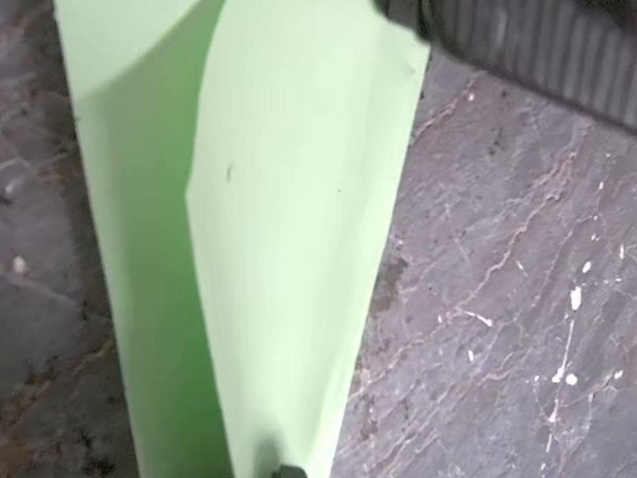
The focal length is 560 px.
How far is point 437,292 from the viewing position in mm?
116

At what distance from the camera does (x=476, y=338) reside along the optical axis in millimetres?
126

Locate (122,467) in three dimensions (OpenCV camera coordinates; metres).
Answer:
(-0.030, 0.032, 0.085)

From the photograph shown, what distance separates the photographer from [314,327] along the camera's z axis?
0.324 ft

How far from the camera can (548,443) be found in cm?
15.0

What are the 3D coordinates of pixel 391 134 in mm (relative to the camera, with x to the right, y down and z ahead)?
(12, -18, 99)

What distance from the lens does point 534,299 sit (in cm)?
13.4

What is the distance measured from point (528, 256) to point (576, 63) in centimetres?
7.2

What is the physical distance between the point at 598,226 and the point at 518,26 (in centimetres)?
9.4

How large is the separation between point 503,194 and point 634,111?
56mm

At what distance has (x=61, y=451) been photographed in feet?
0.260

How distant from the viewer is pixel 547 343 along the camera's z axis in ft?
0.461

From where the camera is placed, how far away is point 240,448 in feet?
0.307

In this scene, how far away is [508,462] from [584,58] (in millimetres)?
105

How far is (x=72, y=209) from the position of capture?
0.237ft

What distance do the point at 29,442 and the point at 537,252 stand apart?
0.349ft

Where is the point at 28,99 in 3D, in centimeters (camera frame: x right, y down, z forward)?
(-3.7, -1.6, 6.6)
